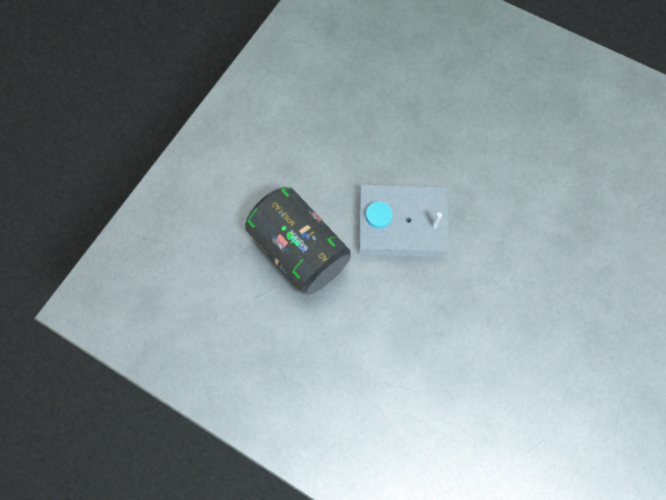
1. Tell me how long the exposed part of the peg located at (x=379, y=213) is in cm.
approx. 0.9 cm
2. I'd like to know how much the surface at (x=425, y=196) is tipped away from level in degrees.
approx. 0 deg
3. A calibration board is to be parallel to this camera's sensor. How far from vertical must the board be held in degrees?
approx. 70 deg
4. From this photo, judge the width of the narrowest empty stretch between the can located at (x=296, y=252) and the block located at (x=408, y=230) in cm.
approx. 1.8 cm
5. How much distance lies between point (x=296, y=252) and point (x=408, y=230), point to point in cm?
approx. 14.7 cm
